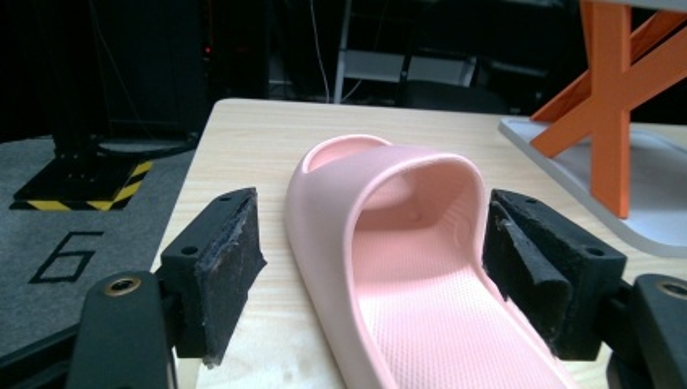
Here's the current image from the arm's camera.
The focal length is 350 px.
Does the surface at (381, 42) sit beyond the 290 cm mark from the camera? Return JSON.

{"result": false}

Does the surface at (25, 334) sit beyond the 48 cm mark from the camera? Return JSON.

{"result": true}

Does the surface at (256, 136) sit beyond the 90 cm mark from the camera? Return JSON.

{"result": false}

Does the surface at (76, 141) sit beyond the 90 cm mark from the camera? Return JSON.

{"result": true}

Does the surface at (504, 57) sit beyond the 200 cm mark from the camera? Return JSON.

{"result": false}

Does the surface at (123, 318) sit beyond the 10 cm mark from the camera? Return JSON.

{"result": false}

